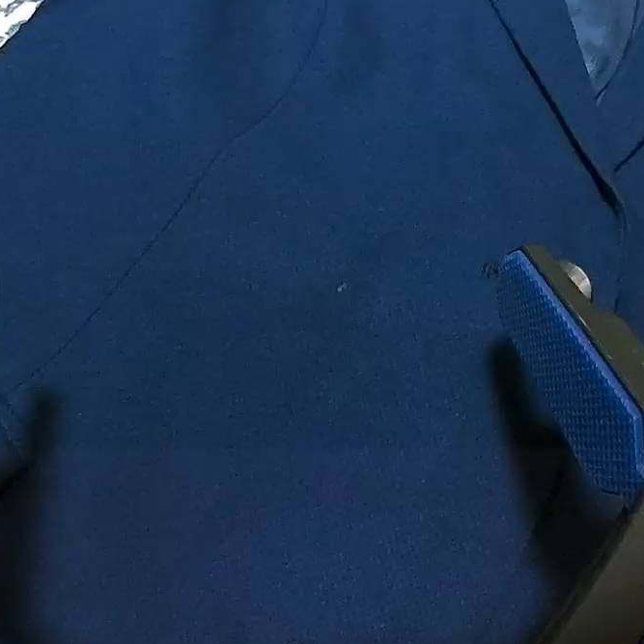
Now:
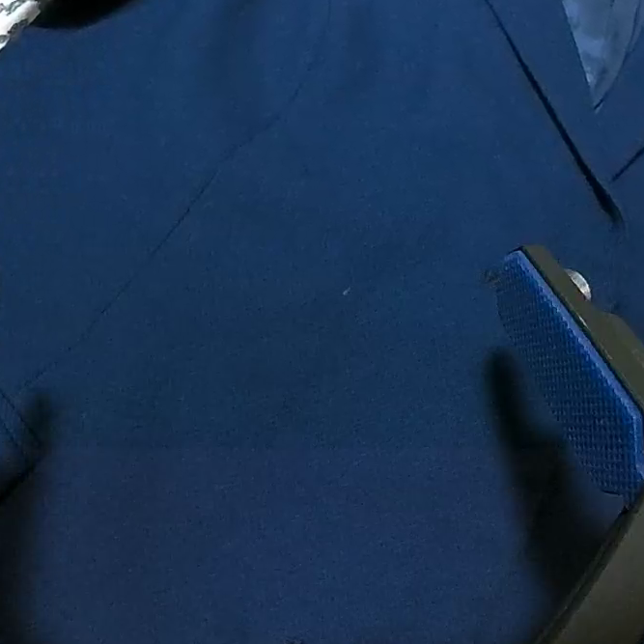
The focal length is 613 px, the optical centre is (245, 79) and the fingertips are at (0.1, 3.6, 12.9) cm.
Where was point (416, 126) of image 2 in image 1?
[420, 118]
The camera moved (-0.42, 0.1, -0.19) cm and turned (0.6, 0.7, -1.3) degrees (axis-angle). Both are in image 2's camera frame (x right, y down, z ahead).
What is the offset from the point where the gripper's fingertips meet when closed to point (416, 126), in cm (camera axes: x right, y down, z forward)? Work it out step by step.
Match in image 1: (420, 118)
Lens distortion: small
Without the rotation = (420, 118) rotated by (-0.6, -0.7, 1.3) degrees = (411, 128)
Shift in x = 411 - 416 = -5 px, too small to triangulate
Depth ≈ 19.1 cm
Right of the camera ≈ 5.5 cm
Down from the camera ≈ 1.5 cm
Offset = (right, down, depth) - fingertips = (5.5, 1.5, 19.1) - (0.1, 3.6, 12.9) = (5.4, -2.1, 6.2) cm
Is that point where the fingertips would close? no
